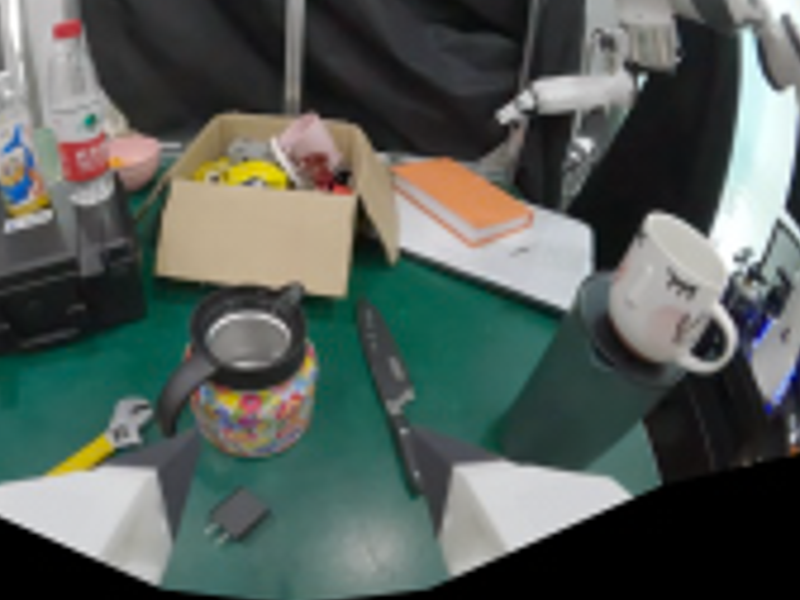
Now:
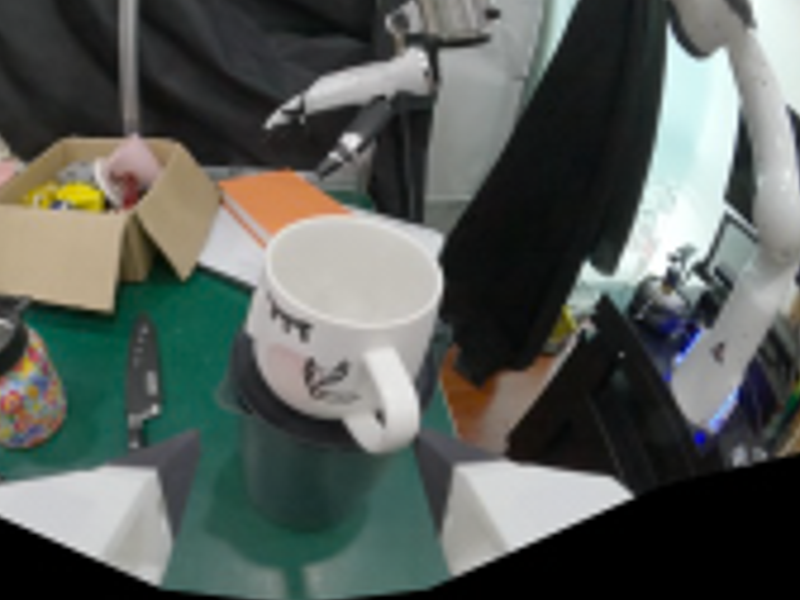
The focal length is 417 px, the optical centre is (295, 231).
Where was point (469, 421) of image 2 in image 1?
hidden
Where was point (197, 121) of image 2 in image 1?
[358, 105]
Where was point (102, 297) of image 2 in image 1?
[334, 282]
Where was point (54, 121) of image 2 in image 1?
[191, 96]
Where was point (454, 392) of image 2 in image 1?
hidden
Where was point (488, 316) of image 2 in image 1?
hidden
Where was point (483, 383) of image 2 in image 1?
hidden
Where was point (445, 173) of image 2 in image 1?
hidden
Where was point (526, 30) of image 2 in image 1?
hidden
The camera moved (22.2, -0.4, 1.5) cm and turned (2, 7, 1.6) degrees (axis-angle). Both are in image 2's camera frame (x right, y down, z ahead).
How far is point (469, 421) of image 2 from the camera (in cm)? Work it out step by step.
In image 1: hidden, so can't triangulate
Depth ≈ 117.7 cm
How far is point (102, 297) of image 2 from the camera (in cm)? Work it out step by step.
In image 1: (334, 282)
Lens distortion: too large to triangulate
Depth ≈ 46.2 cm
